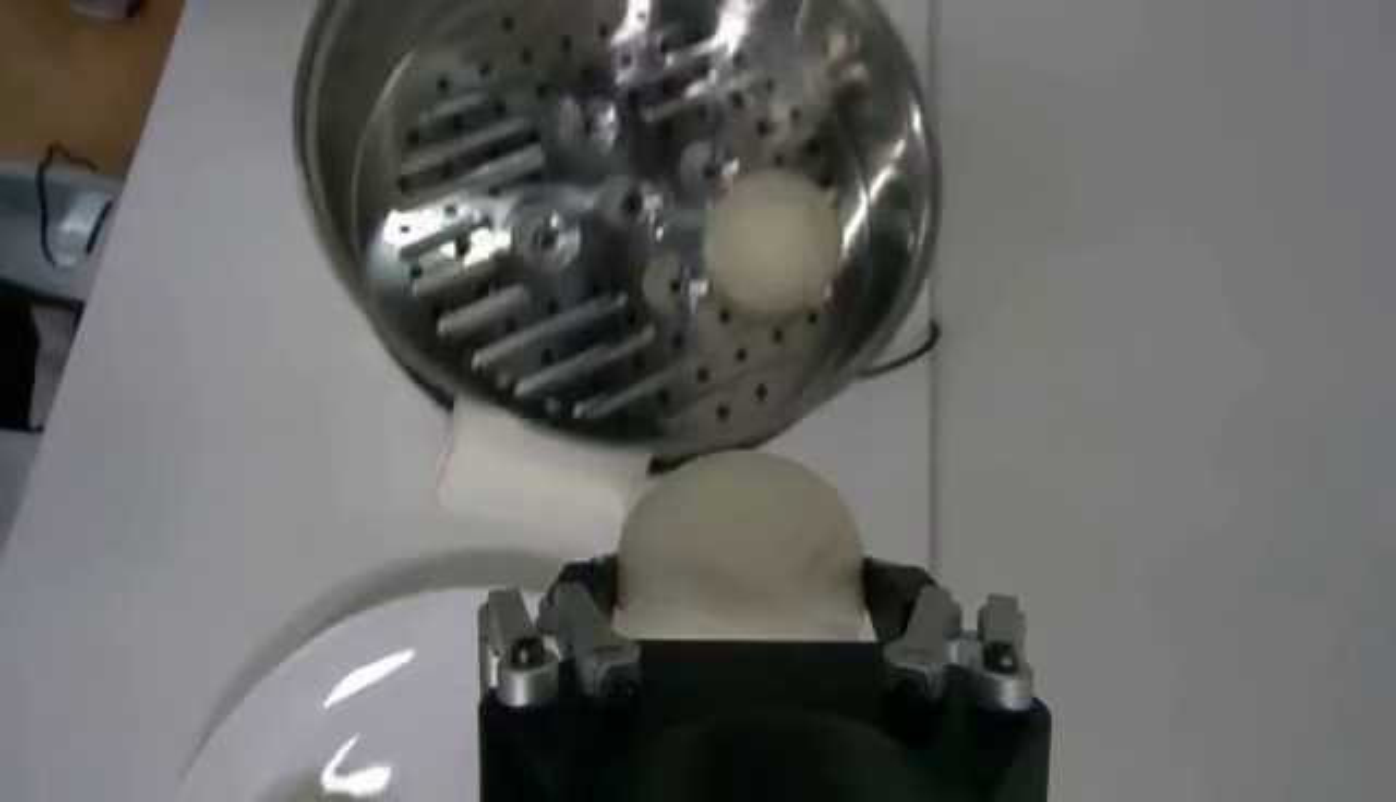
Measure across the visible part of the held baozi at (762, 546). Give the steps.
Physical size ≈ 7.9 cm
Edges: (619, 544), (861, 548)
Size in the image = √((861 - 619)² + (548 - 544)²) = 242 px
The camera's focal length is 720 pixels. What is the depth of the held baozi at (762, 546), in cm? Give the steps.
Depth = focal length · physical size / size in the image = 720 · 7.9 / 242 = 23.5 cm
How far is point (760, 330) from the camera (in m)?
0.40
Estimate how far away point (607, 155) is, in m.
0.40
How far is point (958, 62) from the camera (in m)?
0.65
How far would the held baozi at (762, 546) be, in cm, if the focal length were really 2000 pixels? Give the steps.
Depth = focal length · physical size / size in the image = 2000 · 7.9 / 242 = 65.3 cm
